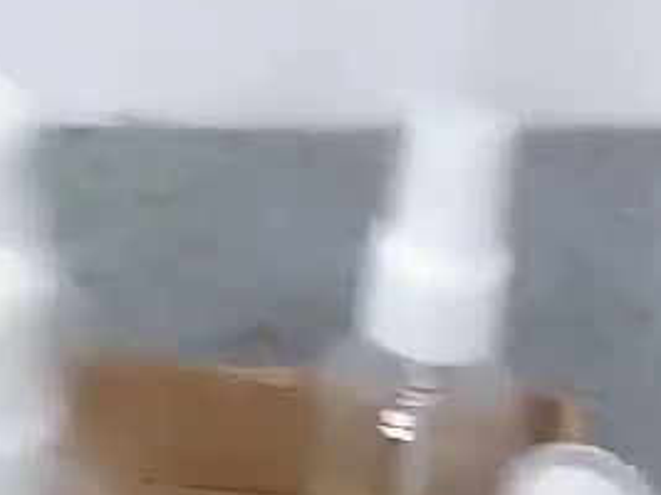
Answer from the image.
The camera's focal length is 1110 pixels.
- Checking: how far is the point at (85, 112) from my camera right now? No need to be exact. Don't use digits.
- Five hundred forty-three millimetres
- From where the camera sits, does the point at (523, 308) lie nearer than the point at (167, 486)?
- No
- Which lies at a shorter distance from the camera: the point at (449, 308) or the point at (543, 172)?
- The point at (449, 308)
- I'd like the distance from the camera to the point at (352, 209). No need to be exact. Don't use digits.
- Four hundred ninety-six millimetres
- Please report the distance between the lens and the point at (181, 266). No need to be exact. Don't use digits.
- Four hundred sixty-eight millimetres
- Tell me how far it is between the point at (523, 308) and the point at (167, 486). No need to be exact. Don't use digits.
- One hundred sixty-one millimetres
- Give an estimate of the distance between the point at (543, 172) and the point at (181, 266). No need to be exact. Don't use digits.
- One hundred sixty-three millimetres
